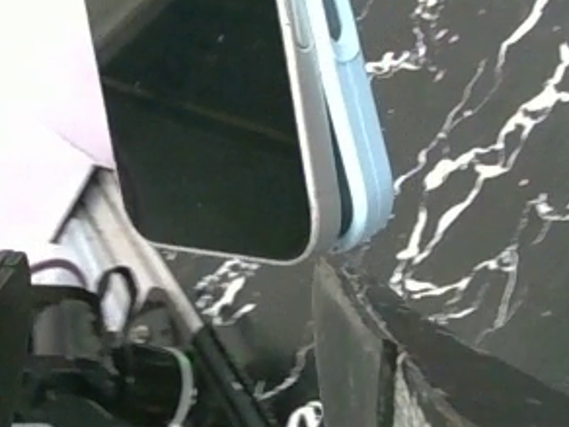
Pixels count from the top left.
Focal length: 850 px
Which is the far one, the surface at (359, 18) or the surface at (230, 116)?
surface at (359, 18)
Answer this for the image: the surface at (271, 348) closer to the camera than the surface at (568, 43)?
Nope
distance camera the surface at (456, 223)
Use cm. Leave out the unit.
46.9
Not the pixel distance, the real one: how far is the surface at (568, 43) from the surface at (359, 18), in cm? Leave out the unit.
17.2
